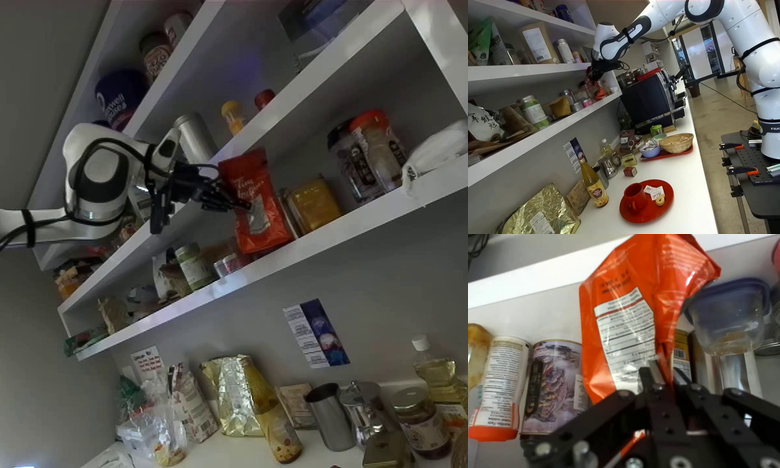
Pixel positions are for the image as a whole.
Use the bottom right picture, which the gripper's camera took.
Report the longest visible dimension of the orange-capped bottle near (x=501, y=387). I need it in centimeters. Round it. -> 14 centimeters
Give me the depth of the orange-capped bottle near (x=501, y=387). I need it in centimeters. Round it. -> 33 centimeters
